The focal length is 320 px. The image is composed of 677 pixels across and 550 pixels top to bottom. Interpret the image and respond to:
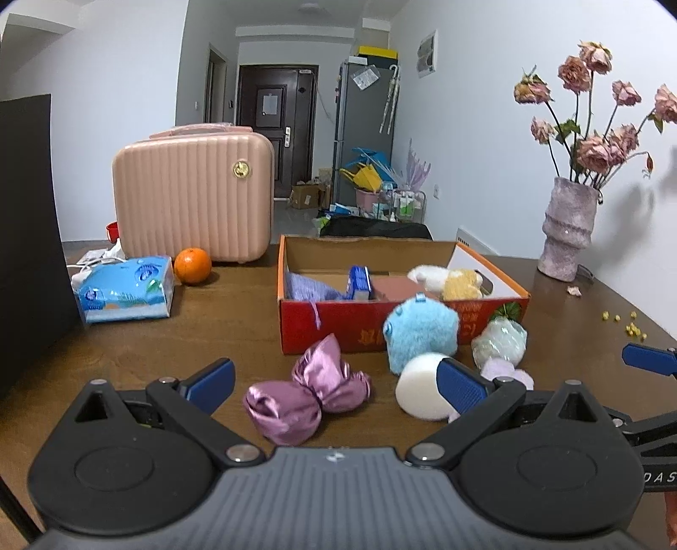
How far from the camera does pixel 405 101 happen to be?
2.403m

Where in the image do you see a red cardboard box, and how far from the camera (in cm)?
(339,326), 33.8 cm

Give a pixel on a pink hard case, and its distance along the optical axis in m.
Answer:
[191,195], 0.487 m

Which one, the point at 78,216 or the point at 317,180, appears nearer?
the point at 78,216

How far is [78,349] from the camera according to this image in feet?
0.985

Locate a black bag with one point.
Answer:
(30, 237)

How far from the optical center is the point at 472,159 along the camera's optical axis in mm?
1435

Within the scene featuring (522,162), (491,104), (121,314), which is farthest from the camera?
(491,104)

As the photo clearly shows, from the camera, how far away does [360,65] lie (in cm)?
249.5

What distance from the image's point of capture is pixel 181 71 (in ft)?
6.629

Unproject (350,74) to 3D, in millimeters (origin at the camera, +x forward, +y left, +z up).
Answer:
(2530, -129, 1984)

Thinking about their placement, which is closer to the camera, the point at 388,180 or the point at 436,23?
the point at 436,23

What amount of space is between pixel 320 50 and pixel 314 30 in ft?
1.113

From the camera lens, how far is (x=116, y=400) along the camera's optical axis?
70 mm

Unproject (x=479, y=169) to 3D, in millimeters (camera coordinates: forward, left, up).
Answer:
(1383, -705, 562)

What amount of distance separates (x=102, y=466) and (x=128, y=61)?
3.200 meters

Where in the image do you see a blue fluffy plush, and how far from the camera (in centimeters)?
(419, 332), 30.8 centimeters

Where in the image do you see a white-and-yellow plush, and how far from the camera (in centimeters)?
[449,281], 45.0 centimeters

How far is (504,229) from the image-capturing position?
120.4 cm

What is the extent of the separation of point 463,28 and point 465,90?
1.417 ft

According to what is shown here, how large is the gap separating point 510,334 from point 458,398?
0.254 metres

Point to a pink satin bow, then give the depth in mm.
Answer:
(305, 389), 252 mm

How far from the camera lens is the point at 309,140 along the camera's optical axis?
14.298 feet
